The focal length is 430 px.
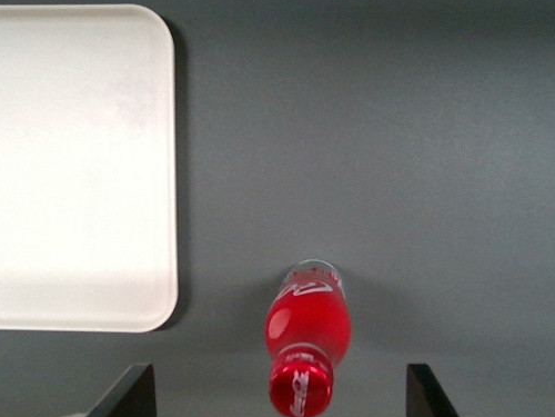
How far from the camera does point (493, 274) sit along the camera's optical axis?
0.34 meters

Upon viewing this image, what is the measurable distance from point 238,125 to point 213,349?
19.1 cm

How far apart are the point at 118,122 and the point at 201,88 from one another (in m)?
0.07

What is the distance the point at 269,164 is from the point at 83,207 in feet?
0.53

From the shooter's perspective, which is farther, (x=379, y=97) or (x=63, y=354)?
(x=63, y=354)

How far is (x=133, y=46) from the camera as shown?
36.1 centimetres

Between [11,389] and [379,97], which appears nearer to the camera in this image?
[379,97]

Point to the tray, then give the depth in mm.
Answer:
[52, 170], 372 mm

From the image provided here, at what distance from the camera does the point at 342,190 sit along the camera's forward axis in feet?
1.15

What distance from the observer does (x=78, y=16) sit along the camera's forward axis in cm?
36.4

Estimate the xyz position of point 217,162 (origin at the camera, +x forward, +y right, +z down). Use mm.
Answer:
(360, -50, -37)

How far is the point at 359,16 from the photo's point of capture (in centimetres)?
34.5

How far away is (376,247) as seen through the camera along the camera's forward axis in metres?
0.35

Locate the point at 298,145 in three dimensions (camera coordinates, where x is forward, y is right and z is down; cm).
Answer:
(35.4, 1.7, -5.2)

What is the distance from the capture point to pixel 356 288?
354mm

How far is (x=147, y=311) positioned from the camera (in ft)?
1.21

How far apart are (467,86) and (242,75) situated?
18.3 centimetres

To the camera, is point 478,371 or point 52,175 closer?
point 478,371
